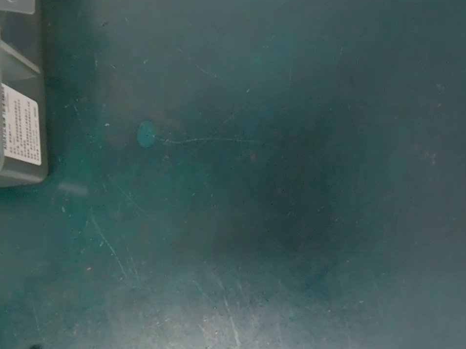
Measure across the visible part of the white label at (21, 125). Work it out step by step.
Physical span ≈ 3.5 cm
Edge pixels: (20, 93), (23, 160)
Span in the image = √((23 − 20)² + (160 − 93)²) = 67 px
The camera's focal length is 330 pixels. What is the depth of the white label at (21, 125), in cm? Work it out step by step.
Depth = focal length × physical span ÷ span in the image = 330 × 3.5 ÷ 67 = 17.2 cm
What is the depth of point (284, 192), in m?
0.193
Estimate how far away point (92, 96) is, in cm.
20.7
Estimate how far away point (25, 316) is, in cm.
20.2
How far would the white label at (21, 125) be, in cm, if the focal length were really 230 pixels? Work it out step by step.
Depth = focal length × physical span ÷ span in the image = 230 × 3.5 ÷ 67 = 12.0 cm
